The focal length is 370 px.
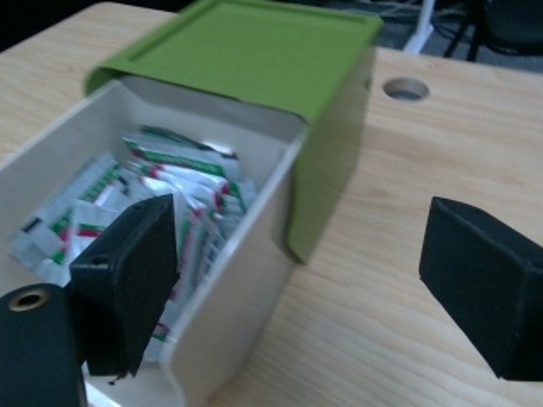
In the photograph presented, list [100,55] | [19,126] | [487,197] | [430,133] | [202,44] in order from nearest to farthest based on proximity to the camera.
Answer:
[202,44]
[487,197]
[430,133]
[19,126]
[100,55]

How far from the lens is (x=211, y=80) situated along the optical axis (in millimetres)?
199

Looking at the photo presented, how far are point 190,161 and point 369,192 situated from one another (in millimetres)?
158

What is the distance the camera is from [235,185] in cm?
22.1

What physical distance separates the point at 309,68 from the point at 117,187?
0.138 meters

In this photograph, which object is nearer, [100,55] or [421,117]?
[421,117]

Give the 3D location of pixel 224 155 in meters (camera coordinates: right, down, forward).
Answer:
(-0.028, -0.029, 0.218)

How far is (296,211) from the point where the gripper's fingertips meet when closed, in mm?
82

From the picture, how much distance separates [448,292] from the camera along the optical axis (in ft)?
0.296

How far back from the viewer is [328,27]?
0.795ft

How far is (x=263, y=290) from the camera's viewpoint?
0.210 meters

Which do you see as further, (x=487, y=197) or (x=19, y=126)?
(x=19, y=126)

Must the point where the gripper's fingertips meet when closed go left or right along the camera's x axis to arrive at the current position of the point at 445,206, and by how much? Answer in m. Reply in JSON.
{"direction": "right", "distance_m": 0.037}

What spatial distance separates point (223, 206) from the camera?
0.217m

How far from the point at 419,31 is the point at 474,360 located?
1.869 m

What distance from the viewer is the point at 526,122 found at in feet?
1.195

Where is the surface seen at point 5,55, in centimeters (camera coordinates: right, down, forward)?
(-38.5, -21.5, 52.1)

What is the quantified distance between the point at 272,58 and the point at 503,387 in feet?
0.754

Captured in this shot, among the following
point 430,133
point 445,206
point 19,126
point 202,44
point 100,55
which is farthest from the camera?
point 100,55

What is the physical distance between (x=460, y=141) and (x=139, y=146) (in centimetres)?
28.8

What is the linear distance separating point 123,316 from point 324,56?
190mm

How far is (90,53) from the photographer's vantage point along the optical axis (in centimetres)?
51.0

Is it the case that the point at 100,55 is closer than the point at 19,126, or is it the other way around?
the point at 19,126

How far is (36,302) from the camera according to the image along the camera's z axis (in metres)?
0.063

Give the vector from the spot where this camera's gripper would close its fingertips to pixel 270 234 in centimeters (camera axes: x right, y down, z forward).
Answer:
(-0.7, 0.9, 7.1)

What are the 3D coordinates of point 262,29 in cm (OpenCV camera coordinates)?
(-0.6, -11.6, 24.5)

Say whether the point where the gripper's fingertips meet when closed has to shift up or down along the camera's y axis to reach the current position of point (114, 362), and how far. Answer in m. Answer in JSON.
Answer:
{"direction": "down", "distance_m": 0.024}
